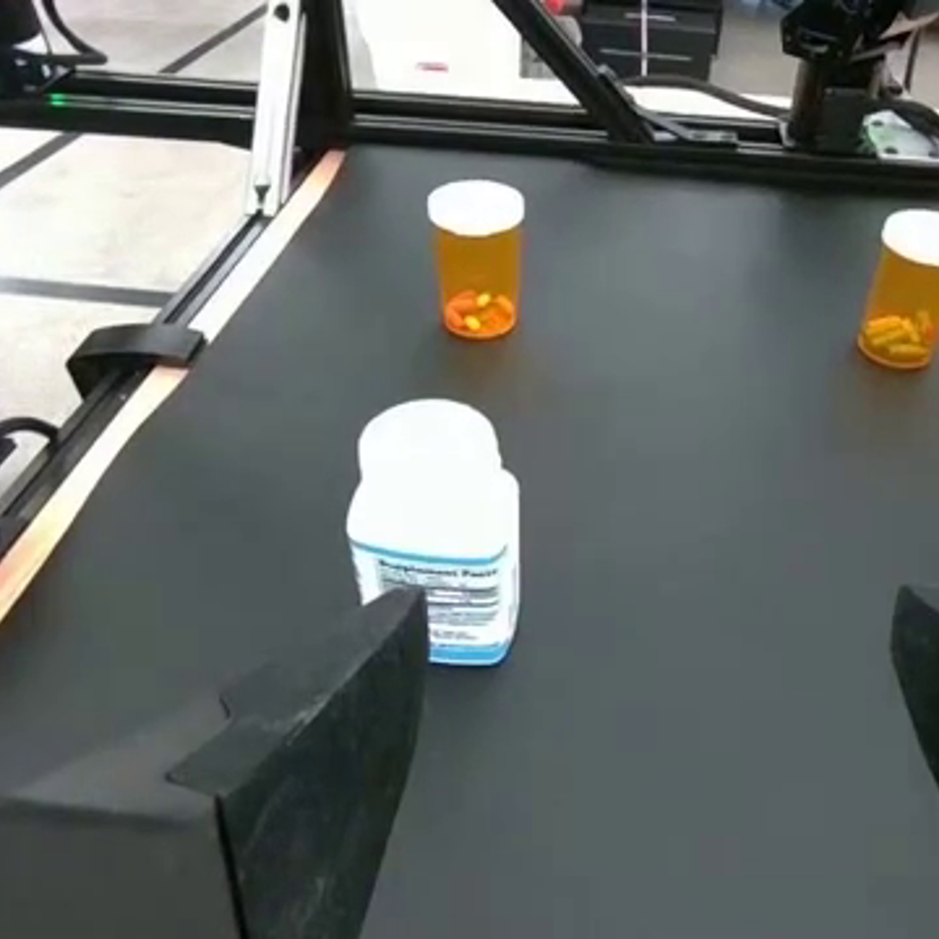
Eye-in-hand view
How should the gripper move laterally to line up with the white bottle: to the right or to the left?
Left.

For avoiding the round white cap seen at x=431, y=434, which lateral direction is correct for the gripper?
Right.

